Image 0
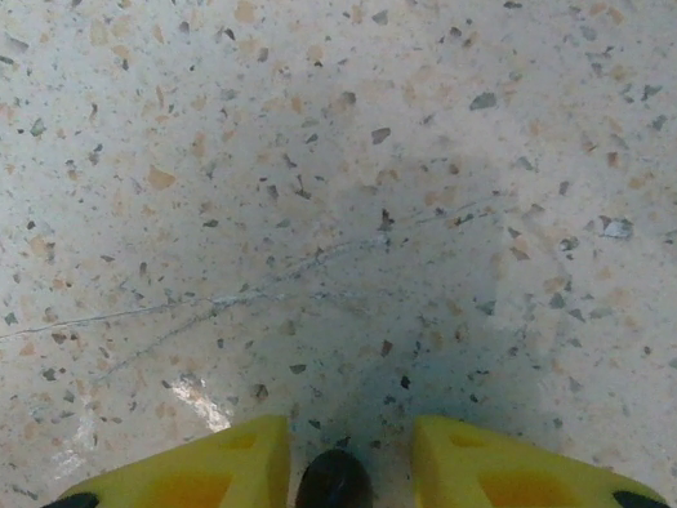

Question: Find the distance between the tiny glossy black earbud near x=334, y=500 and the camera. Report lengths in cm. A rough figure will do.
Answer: 9 cm

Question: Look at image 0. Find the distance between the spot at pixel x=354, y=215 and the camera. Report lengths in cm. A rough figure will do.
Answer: 9 cm

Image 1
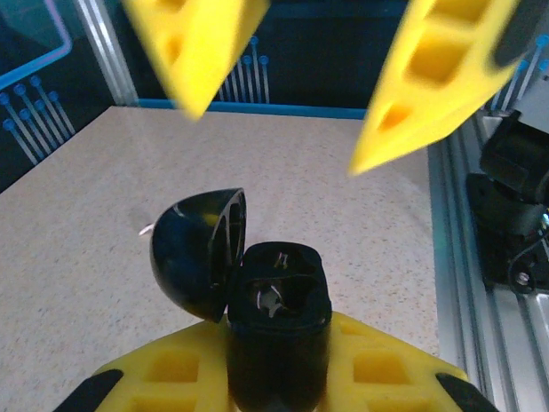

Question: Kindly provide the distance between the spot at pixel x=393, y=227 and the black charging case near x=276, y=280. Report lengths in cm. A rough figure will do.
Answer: 42 cm

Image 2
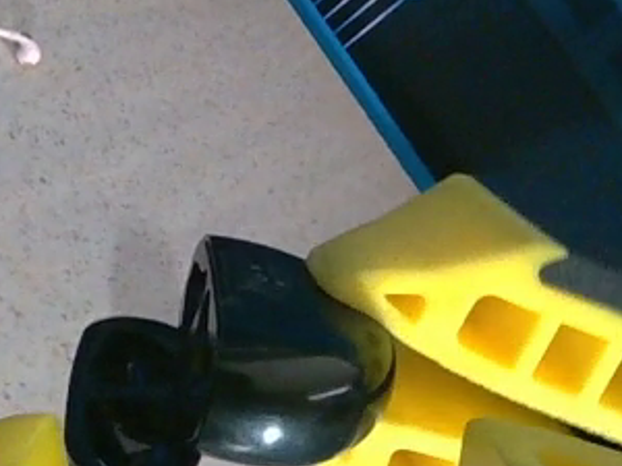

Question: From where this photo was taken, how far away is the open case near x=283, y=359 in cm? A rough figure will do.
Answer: 11 cm

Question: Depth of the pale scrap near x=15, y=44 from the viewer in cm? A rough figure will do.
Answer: 48 cm

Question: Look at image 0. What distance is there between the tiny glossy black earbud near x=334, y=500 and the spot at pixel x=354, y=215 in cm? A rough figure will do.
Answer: 5 cm

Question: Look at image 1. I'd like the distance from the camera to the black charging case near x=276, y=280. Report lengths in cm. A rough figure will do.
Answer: 7 cm

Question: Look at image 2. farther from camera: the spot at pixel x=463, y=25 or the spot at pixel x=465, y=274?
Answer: The spot at pixel x=463, y=25

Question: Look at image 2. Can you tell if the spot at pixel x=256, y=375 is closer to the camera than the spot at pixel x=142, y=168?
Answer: Yep

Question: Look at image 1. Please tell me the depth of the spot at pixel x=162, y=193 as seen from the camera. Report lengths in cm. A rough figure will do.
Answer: 56 cm

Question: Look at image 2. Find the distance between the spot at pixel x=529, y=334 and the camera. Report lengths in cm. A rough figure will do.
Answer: 13 cm

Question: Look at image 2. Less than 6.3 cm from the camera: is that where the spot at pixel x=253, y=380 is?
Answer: Nope

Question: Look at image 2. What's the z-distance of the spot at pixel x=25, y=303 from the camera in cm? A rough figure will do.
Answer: 41 cm

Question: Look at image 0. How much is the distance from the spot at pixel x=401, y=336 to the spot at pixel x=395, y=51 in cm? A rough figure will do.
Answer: 5 cm

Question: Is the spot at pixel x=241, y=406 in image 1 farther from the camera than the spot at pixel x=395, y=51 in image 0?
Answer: Nope

